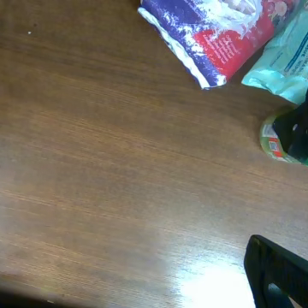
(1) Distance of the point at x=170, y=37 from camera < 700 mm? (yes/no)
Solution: yes
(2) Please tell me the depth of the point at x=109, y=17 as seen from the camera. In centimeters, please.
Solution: approx. 33.6 cm
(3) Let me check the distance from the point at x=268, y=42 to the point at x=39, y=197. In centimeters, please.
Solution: approx. 33.7 cm
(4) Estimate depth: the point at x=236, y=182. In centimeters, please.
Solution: approx. 39.0 cm
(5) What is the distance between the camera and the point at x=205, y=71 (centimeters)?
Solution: approx. 31.6 cm
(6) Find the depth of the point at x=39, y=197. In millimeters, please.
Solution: approx. 342 mm
